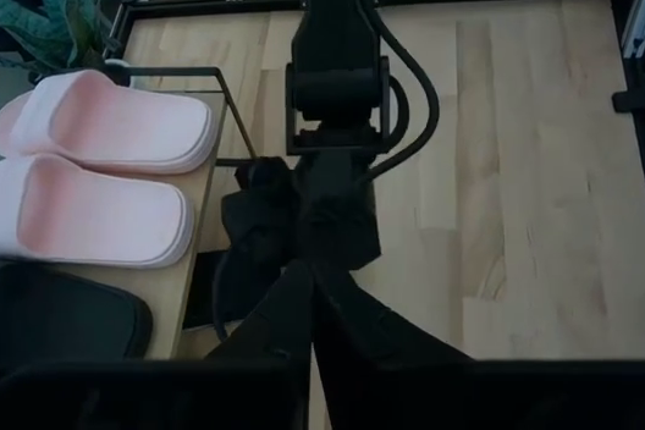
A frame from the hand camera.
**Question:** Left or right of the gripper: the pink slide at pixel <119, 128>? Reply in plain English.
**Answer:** From the hand's current position, the pink slide at pixel <119, 128> is to the left.

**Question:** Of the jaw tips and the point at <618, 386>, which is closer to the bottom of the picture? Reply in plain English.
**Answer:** The point at <618, 386> is nearer the bottom of the picture than the jaw tips.

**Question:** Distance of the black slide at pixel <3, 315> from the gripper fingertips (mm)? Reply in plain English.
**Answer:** Distance from the claw tips to the black slide at pixel <3, 315> is estimated at 324mm.

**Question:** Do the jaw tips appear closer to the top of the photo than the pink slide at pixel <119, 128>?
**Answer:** No.

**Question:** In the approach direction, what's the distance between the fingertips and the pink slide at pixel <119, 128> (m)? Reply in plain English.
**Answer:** Counting only the direction the gripper points, the pink slide at pixel <119, 128> is ahead of the jaw tips by 0.298m.

